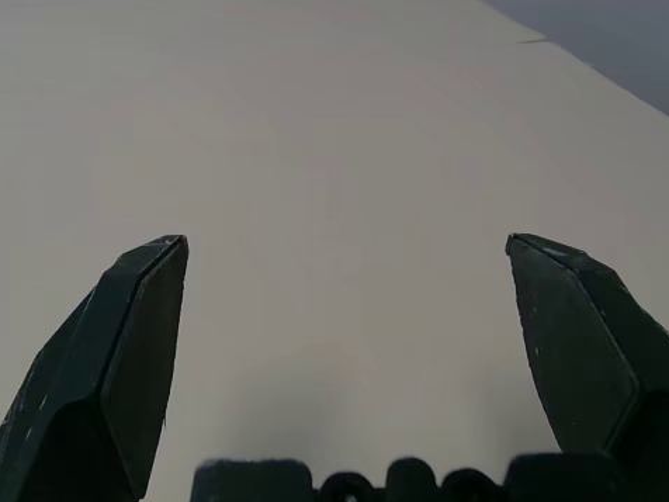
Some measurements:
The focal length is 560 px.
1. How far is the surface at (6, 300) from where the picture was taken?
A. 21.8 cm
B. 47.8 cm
A. 21.8 cm
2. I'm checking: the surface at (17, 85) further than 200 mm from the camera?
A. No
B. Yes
B. Yes
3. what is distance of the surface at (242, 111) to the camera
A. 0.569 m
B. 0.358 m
B. 0.358 m
